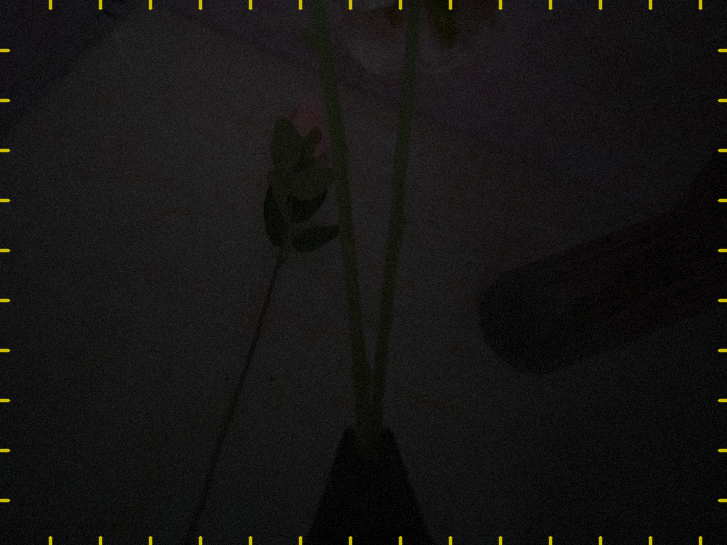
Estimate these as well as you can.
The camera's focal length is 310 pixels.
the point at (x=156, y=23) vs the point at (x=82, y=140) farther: The point at (x=156, y=23).
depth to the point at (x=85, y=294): 10 inches.
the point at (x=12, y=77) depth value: 14 inches.
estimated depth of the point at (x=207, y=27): 16 inches.
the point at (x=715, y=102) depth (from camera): 15 inches.
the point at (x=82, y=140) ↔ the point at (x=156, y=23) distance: 7 inches.
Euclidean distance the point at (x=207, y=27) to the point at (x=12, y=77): 9 inches.
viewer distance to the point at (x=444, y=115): 18 inches.
